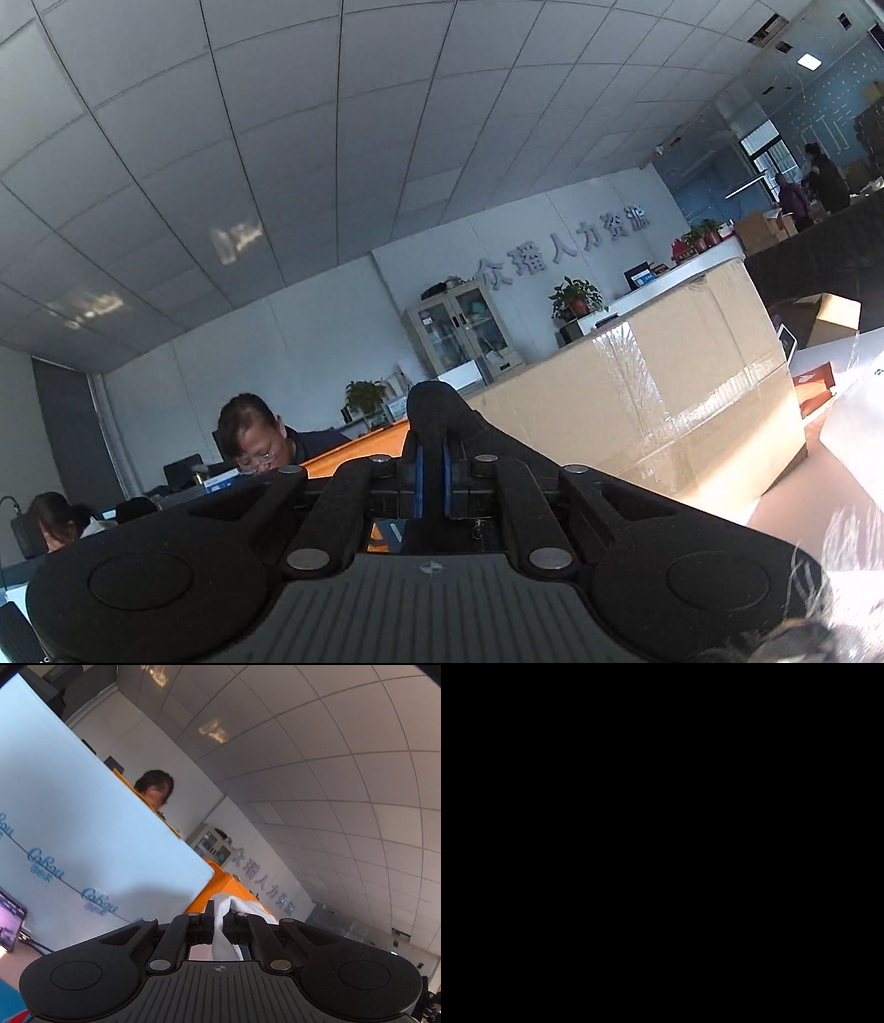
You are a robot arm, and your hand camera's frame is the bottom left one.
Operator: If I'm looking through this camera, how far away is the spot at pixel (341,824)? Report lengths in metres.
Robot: 2.51 metres.
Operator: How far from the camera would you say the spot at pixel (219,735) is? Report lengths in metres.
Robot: 2.69 metres.
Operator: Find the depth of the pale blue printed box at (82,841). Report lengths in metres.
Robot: 0.21 metres.
